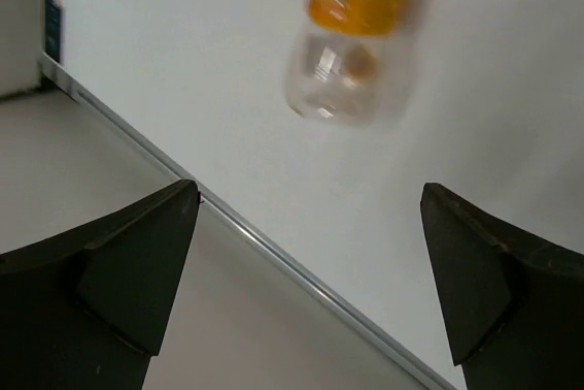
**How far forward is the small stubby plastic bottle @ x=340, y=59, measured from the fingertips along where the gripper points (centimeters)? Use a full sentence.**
The approach depth from the fingertips to the small stubby plastic bottle is about 15.1 centimetres.

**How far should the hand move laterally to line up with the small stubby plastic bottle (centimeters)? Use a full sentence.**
Laterally, the small stubby plastic bottle lies away from the gripper tips by 1.8 centimetres right.

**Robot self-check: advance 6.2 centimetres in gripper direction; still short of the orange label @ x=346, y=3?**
Yes.

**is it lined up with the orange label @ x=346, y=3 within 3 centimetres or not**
Yes.

